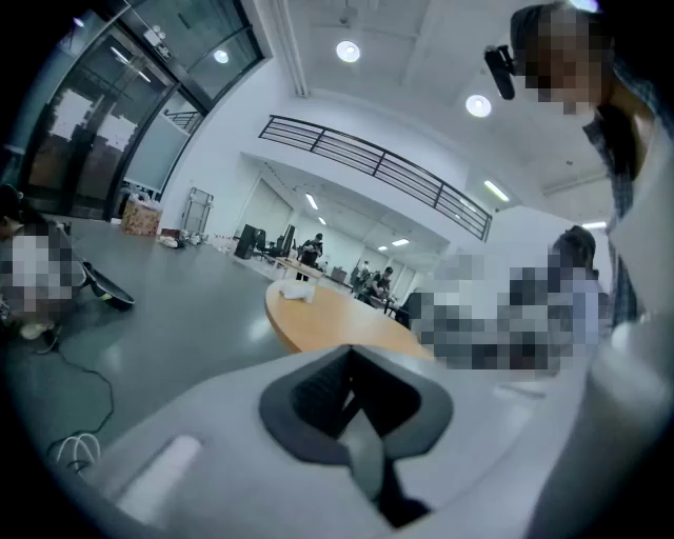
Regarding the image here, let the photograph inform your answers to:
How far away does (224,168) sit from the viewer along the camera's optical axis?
2.434 metres

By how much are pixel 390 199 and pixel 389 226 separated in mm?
1344

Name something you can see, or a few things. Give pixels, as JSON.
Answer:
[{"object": "table", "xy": [337, 321]}]

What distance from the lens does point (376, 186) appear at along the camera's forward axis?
267.6 centimetres

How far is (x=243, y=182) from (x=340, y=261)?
3954mm

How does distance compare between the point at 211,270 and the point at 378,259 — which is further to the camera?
the point at 378,259

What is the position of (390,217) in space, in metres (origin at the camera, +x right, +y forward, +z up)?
(1.057, 3.368, 1.147)

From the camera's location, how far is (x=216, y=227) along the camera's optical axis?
2.948 meters

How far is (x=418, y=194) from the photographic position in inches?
109.25

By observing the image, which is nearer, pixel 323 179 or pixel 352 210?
pixel 323 179

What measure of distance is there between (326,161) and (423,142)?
2.195m

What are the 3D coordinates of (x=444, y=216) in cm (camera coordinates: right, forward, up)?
(199.2, 270.9, 102.5)

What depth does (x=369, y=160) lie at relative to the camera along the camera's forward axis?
2.734 meters

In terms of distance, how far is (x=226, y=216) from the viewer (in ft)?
10.191

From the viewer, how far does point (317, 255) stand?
3706mm

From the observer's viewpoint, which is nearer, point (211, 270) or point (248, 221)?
point (211, 270)

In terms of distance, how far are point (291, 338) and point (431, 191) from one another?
347.8cm

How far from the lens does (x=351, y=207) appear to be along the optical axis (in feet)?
12.793
